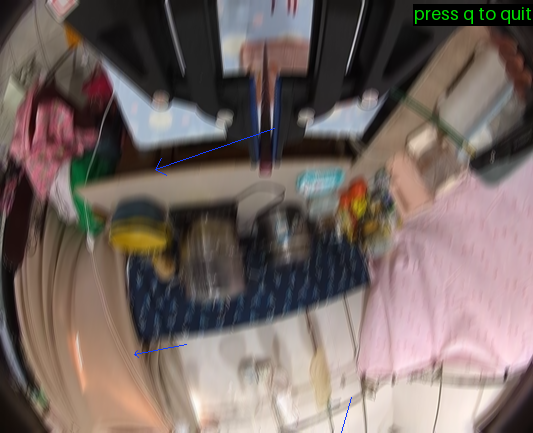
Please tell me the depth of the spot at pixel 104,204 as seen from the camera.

Roughly 0.63 m.

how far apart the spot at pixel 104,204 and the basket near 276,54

Roughly 0.78 m.

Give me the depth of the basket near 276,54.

Roughly 0.28 m.

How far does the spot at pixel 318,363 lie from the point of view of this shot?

Roughly 0.80 m.

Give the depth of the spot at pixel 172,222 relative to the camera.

Roughly 0.80 m.

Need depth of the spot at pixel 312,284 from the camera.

Roughly 1.12 m.

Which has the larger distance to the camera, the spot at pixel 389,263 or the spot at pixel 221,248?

The spot at pixel 389,263.

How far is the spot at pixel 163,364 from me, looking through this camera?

Roughly 0.76 m.

